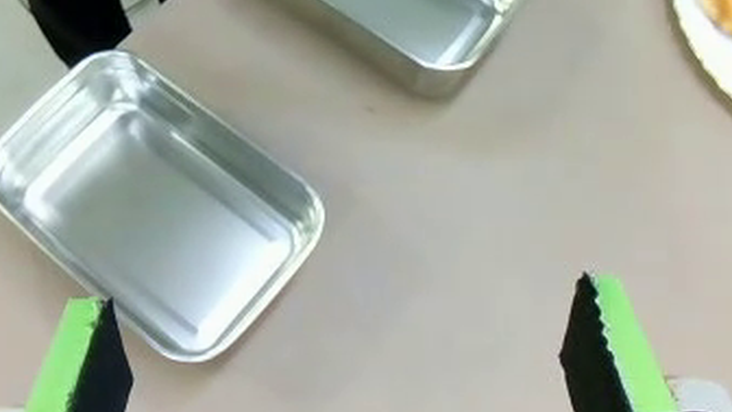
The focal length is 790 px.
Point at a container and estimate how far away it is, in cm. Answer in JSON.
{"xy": [142, 195], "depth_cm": 50.4}
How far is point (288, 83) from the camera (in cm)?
54.6
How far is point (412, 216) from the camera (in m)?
0.50
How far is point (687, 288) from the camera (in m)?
0.48
